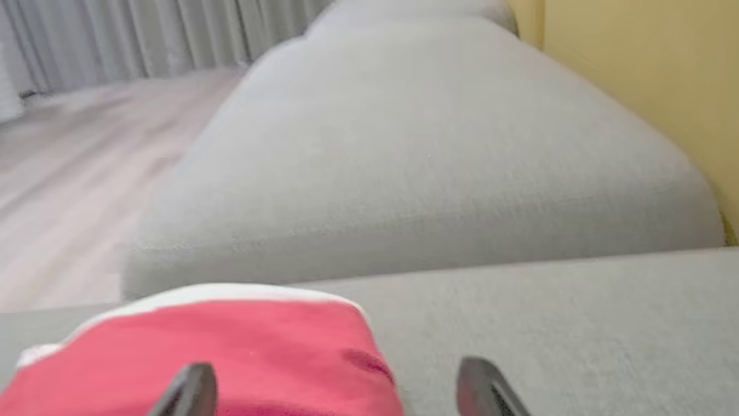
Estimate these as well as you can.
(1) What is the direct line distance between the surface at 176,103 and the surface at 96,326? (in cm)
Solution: 281.5 cm
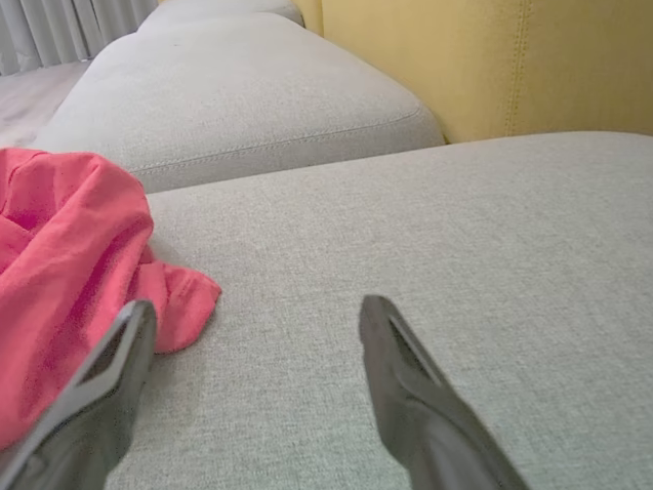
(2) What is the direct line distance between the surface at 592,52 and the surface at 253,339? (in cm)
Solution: 49.9 cm
